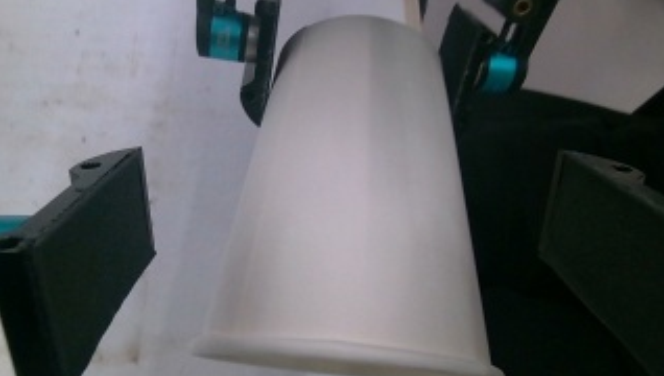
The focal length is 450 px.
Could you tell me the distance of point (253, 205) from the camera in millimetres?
105

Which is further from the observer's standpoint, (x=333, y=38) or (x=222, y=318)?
(x=333, y=38)

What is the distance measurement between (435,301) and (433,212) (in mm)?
20

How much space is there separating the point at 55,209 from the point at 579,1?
1545 mm

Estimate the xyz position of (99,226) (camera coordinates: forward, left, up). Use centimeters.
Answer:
(7.8, 4.1, -0.7)

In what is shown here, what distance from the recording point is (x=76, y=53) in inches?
9.65

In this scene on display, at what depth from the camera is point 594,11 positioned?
51.34 inches

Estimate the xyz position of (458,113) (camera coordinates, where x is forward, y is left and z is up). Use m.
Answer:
(0.153, -0.042, 0.025)

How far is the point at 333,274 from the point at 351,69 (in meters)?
0.057

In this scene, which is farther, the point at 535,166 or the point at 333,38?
the point at 535,166

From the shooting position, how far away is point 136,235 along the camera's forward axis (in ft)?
0.305

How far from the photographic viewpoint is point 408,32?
0.431ft

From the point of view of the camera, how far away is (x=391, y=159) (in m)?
0.104

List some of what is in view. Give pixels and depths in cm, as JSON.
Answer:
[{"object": "cup", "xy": [364, 205], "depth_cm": 9.6}]

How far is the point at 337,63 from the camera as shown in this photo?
12.1 cm

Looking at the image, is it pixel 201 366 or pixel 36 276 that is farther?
pixel 201 366

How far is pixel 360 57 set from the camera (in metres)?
0.121

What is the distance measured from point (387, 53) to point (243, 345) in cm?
8.3
